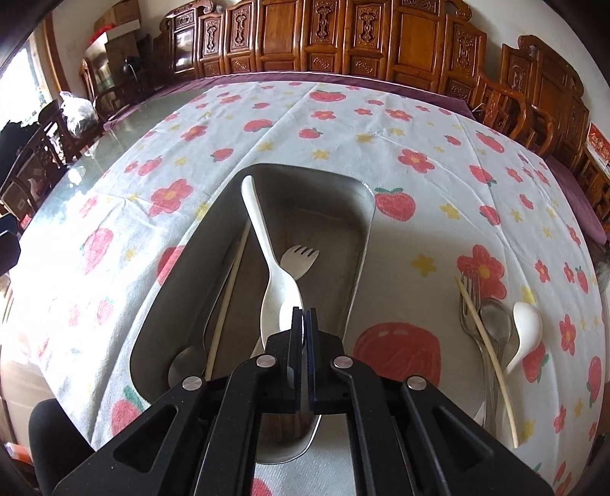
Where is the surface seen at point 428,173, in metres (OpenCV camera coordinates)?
(0.169, -0.113, 0.271)

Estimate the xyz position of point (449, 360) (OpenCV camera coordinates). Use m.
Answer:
(0.119, 0.084, 0.151)

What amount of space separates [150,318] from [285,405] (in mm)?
113

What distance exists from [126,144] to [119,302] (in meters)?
0.45

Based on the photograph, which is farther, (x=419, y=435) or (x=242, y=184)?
(x=242, y=184)

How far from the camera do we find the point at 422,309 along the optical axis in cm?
17.7

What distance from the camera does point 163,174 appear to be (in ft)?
0.97

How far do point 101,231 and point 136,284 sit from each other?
14.3cm

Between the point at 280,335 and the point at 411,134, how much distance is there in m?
0.39

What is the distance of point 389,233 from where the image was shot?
22.0cm

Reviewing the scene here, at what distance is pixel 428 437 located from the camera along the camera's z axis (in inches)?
1.62

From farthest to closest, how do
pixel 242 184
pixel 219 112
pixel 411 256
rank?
pixel 219 112 > pixel 411 256 > pixel 242 184

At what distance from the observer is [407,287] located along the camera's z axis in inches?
7.42

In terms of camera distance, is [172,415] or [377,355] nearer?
[172,415]

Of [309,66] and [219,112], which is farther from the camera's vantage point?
[309,66]

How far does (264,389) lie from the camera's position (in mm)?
69

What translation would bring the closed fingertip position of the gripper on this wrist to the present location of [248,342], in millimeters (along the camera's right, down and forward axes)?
(-43, 29, 39)

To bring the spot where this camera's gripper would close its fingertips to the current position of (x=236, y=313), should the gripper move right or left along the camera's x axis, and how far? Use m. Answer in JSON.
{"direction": "left", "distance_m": 0.055}

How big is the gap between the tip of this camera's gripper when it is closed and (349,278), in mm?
78

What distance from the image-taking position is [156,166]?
0.31 m

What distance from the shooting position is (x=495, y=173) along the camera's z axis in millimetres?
283

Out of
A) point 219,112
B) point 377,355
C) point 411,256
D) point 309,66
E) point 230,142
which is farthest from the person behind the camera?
point 309,66

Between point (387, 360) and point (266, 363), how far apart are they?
0.387 ft

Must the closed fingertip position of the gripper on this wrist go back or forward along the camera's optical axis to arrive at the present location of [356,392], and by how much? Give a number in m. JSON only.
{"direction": "back", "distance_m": 0.066}

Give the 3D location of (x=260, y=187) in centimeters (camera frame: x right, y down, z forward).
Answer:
(-4.1, -6.7, 21.5)

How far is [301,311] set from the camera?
11.9cm

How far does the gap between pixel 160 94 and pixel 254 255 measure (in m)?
1.57
